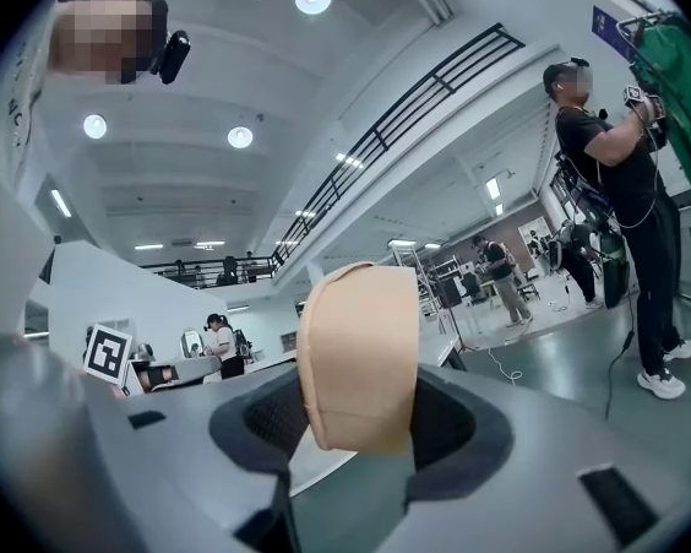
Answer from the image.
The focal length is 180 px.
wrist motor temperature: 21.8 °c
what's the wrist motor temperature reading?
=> the wrist motor is at 21.8 °c.
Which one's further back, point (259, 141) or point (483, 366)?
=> point (259, 141)
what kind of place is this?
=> a big indoor workshop or lab
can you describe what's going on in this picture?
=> a gripper in the foreground holds a tan, rounded object up close to the camera. behind it is a large white room with ceiling lights and a black-railed upper level, and several people are standing around working. a person in dark clothes on the right is holding a device with a square marker on it.
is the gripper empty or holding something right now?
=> it's holding a tan object between its two dark jaw pads.
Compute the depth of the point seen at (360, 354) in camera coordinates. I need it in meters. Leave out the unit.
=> 0.09
